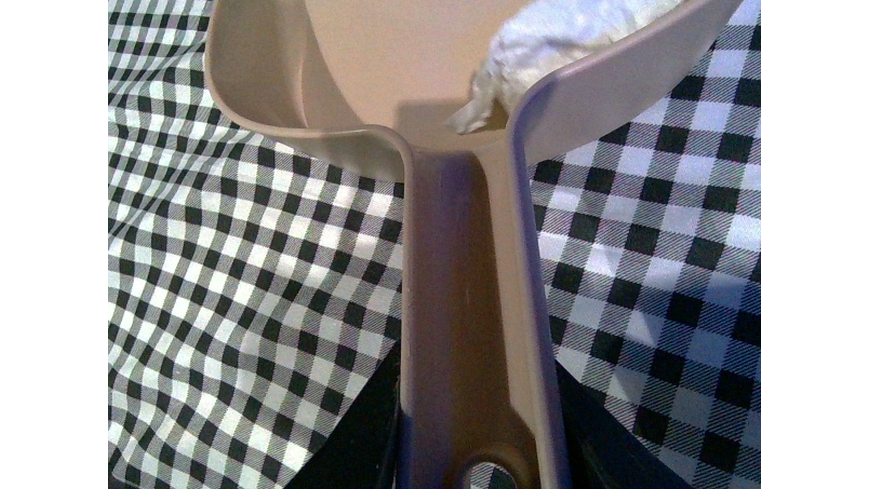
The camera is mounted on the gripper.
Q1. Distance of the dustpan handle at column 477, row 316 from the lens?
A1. Around 9.5 cm.

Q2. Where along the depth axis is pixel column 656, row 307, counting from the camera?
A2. The camera is 15.4 cm from pixel column 656, row 307.

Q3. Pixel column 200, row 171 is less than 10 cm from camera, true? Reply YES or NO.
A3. NO.

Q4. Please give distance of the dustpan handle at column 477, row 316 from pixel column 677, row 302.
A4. 9.5 cm

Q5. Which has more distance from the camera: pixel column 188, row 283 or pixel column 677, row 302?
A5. Pixel column 188, row 283 sits farther back.

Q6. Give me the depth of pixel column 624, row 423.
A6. About 15.1 cm.

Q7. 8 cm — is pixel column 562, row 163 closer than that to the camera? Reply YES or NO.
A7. NO.

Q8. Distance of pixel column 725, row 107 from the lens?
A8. Pixel column 725, row 107 sits about 15.9 cm away.

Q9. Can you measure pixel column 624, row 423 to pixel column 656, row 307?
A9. Somewhere around 4.3 cm.

